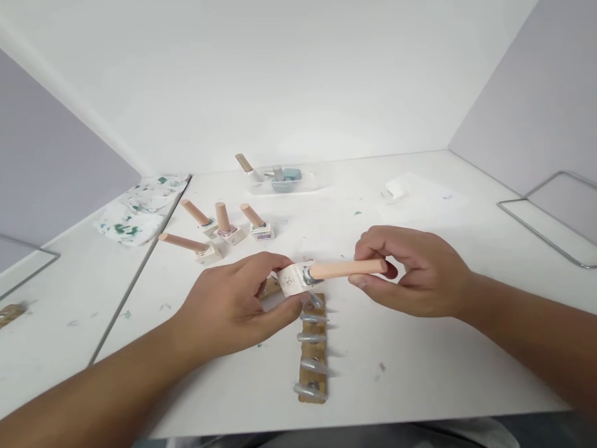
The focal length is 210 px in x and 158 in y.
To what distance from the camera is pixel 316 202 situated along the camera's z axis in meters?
0.376

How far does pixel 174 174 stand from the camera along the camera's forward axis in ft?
1.534

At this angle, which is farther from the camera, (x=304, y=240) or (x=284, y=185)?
(x=284, y=185)

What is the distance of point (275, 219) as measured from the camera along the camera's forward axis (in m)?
0.355

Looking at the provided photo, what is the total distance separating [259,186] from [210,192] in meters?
0.099

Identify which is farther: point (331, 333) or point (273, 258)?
point (331, 333)

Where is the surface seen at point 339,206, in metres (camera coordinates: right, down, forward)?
(0.071, -0.039, 0.362)

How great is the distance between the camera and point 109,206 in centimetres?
37.2

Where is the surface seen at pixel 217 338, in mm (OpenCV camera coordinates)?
(-58, 108, 158)

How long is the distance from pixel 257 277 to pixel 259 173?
13.36 inches

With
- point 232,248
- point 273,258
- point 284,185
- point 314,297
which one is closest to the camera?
point 273,258

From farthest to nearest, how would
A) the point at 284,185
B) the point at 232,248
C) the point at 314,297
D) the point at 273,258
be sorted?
the point at 284,185
the point at 232,248
the point at 314,297
the point at 273,258

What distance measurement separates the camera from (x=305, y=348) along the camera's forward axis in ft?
0.711

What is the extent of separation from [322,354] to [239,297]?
0.425 feet

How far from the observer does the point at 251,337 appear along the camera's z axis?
0.161 metres

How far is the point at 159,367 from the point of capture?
16.1cm

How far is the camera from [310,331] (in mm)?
226

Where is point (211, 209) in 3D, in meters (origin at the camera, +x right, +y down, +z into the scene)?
(-0.162, -0.036, 0.396)

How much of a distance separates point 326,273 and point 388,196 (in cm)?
26.9

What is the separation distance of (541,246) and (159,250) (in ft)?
1.765

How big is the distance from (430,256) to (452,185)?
323 millimetres

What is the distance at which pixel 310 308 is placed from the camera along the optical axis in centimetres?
24.2

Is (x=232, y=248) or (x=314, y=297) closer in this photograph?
(x=314, y=297)
